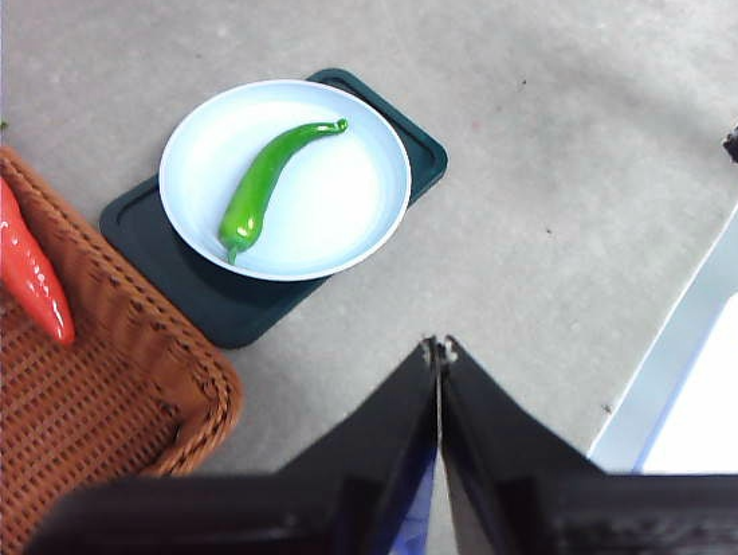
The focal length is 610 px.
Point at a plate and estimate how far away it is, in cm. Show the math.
Position in the image: (338, 202)
Edge pixels: (160, 180), (409, 180)
Size in the image = 409 - 160 = 249 px
Physical size ≈ 20.2 cm
Depth = focal length * physical size / size in the image = 610 * 20.2 / 249 = 49.5 cm
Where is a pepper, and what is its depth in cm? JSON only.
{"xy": [239, 229], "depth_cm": 47.5}
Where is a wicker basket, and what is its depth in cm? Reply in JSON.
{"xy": [141, 397], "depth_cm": 41.3}
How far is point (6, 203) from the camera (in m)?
0.42
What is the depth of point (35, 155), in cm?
50.5
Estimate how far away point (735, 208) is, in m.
0.62
